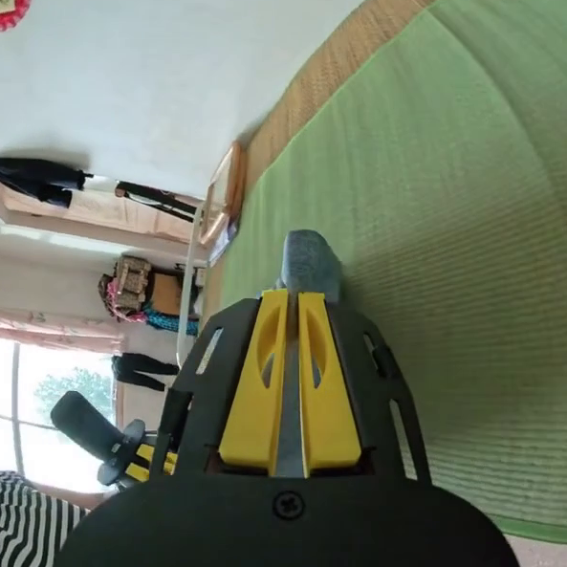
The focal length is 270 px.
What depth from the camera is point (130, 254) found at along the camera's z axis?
2.672m

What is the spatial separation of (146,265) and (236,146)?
2032 mm

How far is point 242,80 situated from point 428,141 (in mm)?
846

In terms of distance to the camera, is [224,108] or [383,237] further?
[224,108]

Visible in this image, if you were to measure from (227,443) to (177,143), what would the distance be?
1435 mm

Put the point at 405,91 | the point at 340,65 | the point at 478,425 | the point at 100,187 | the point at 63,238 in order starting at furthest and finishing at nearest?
the point at 63,238 → the point at 100,187 → the point at 340,65 → the point at 405,91 → the point at 478,425

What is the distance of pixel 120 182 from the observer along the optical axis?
1.479 meters

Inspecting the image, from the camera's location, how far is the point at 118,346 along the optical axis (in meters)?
3.042

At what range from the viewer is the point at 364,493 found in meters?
0.044

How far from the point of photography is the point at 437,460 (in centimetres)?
24.3

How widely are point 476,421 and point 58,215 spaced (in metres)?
3.050

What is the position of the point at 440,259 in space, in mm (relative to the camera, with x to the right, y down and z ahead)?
(200, -32, 310)

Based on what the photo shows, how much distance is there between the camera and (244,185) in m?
1.120

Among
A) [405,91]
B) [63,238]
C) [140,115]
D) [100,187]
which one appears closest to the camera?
[405,91]

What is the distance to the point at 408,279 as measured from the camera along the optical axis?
34.9 cm

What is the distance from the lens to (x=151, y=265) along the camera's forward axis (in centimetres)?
290.0

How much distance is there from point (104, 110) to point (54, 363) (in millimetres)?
3477

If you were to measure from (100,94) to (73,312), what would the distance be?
3.073 metres

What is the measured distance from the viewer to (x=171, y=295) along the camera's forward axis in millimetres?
2919

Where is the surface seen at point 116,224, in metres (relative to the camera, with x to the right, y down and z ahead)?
(-1.562, -0.565, 2.224)

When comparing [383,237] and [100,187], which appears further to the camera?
[100,187]

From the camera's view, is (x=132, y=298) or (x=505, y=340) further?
(x=132, y=298)

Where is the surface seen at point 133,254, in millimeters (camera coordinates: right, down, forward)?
(-1619, -321, 2659)
